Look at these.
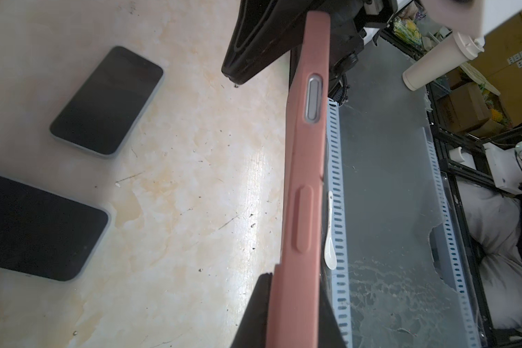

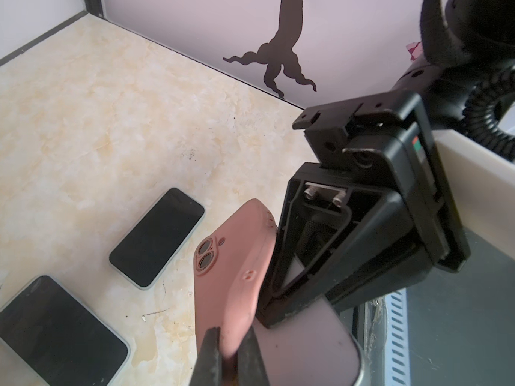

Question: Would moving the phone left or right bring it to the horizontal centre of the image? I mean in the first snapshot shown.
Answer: Right.

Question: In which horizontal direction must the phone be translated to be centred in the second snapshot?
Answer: Right.

